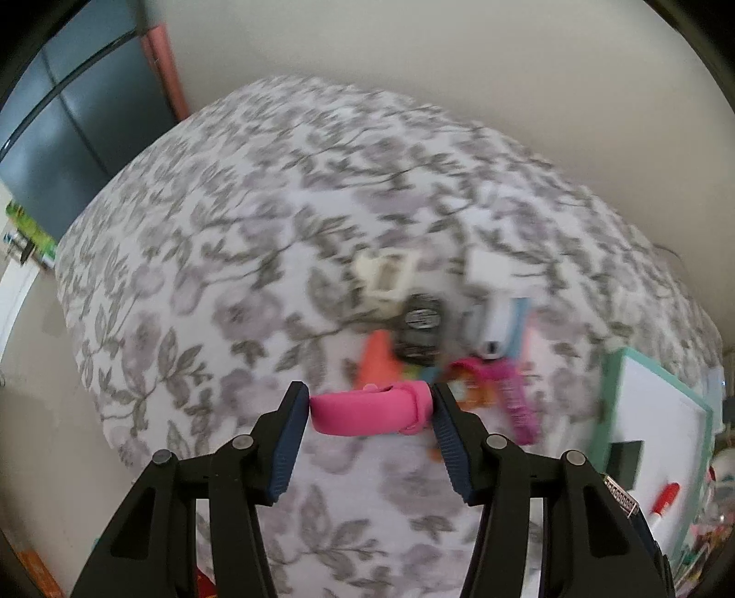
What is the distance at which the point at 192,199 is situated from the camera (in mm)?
310

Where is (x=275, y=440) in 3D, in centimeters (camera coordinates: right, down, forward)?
(-2.7, 3.7, 7.5)

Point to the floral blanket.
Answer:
[220,258]

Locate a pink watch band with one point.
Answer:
[367, 412]

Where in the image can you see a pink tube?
(516,407)

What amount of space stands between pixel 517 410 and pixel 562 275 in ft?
0.557

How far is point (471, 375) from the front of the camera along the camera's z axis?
18.5 centimetres

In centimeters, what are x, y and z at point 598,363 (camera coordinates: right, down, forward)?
(23.9, 4.8, 21.5)

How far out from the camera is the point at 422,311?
7.77 inches

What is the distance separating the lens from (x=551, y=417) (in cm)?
19.9

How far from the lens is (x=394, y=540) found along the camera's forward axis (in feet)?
0.543

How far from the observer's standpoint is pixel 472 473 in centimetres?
6.4

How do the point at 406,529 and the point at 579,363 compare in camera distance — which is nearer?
the point at 406,529

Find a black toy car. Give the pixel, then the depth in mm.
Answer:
[419,327], 185 mm

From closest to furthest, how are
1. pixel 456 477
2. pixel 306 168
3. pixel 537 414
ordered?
1. pixel 456 477
2. pixel 537 414
3. pixel 306 168

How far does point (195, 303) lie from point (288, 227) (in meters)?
0.124

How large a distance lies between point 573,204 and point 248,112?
59.2 cm

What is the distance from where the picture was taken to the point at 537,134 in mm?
338

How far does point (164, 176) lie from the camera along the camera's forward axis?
1.133ft

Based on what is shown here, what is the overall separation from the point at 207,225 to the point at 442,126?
0.375 metres

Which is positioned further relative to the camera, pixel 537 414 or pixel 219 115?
pixel 219 115
